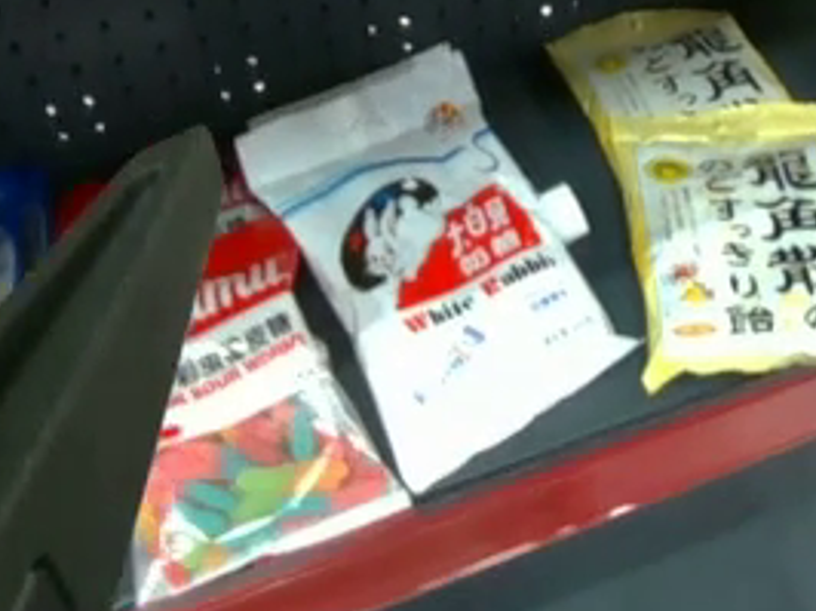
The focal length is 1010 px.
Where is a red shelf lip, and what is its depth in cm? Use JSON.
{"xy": [434, 544], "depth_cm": 48.6}
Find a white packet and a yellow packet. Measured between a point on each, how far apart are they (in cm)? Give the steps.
White packet: at (378, 167), depth ≈ 55.8 cm
Yellow packet: at (756, 271), depth ≈ 54.2 cm
Offset across the image ≈ 21.3 cm
Depth offset = 55.8 - 54.2 = 1.6 cm
Total distance = sqrt(offset across the image^2 + depth offset^2) = sqrt(21.3^2 + 1.6^2) = 21.4 cm
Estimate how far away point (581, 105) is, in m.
0.656
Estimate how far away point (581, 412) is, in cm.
51.0
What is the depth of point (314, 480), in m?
0.474
